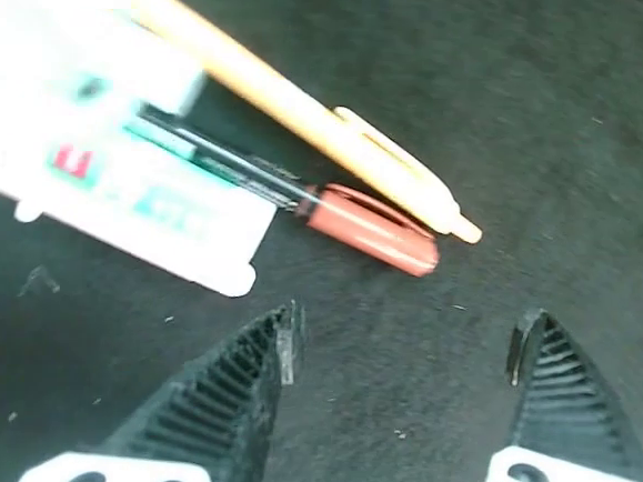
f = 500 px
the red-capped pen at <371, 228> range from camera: 16.3 cm
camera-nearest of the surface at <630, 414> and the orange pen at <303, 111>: the orange pen at <303, 111>
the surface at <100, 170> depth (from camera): 15.4 cm
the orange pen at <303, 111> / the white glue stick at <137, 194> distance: 5.8 cm
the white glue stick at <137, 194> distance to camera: 15.6 cm
